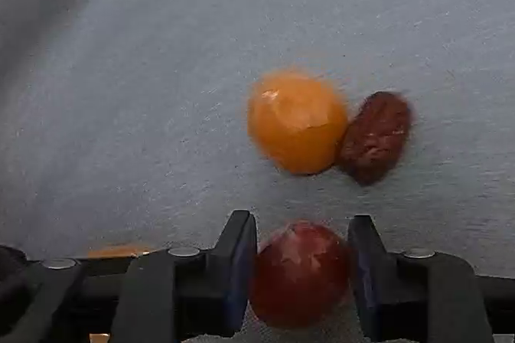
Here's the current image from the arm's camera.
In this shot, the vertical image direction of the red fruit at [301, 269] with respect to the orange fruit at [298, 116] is down.
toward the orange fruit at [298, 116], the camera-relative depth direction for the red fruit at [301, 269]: farther
